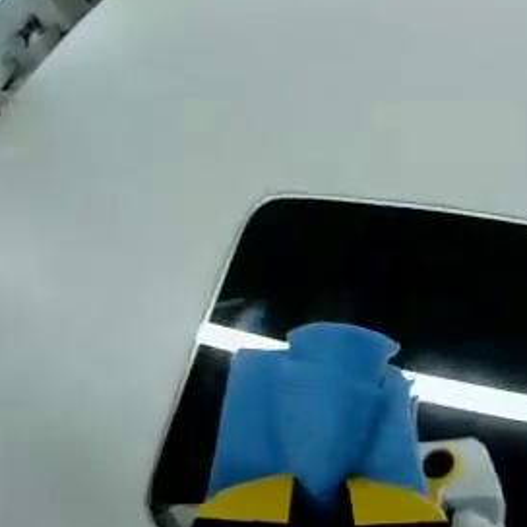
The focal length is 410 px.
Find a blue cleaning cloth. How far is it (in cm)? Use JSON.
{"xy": [318, 411], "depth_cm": 10.7}
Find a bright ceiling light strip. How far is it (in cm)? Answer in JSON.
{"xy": [520, 407], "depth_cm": 12.0}
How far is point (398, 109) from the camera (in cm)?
19.6
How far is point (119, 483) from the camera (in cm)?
16.0
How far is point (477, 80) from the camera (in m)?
0.189
